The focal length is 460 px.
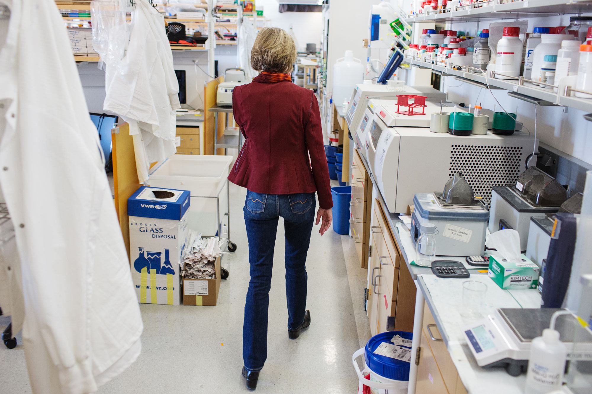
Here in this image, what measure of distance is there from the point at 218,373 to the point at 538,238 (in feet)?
5.07

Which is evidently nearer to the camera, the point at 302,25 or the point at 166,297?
the point at 166,297

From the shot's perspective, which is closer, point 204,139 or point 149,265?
point 149,265

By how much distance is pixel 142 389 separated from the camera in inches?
82.3

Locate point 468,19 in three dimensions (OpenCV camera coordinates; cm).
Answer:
(100, -103, 270)

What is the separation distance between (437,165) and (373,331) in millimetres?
926

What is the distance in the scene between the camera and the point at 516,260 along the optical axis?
57.0 inches

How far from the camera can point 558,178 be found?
1833 mm

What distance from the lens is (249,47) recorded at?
752 cm

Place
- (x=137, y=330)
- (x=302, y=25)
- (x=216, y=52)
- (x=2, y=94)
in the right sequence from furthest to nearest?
(x=302, y=25) > (x=216, y=52) > (x=137, y=330) > (x=2, y=94)

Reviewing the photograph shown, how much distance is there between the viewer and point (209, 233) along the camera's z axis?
329cm

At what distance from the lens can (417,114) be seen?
2104 mm

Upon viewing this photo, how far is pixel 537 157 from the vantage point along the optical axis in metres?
1.90

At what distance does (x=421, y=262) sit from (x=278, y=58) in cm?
97

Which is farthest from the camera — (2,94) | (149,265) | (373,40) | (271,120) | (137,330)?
(373,40)

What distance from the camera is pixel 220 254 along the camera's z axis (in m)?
2.87

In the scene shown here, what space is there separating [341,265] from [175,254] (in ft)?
4.10

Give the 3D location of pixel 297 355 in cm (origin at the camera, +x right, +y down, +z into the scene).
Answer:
(1, 80, 237)

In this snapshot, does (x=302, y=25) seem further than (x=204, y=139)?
Yes

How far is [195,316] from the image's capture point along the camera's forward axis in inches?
106

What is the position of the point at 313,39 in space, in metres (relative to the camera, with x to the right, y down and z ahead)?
(0.52, -4.64, 13.72)

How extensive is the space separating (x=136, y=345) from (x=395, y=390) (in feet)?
3.25

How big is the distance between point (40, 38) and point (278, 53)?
100cm
